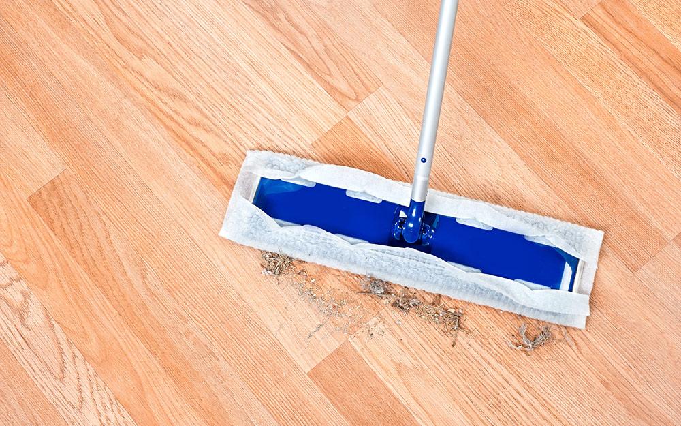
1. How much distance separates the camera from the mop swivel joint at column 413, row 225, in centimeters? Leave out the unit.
104.7
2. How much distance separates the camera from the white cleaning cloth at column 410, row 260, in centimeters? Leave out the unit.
105.4
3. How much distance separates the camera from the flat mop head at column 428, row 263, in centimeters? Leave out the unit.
105.3
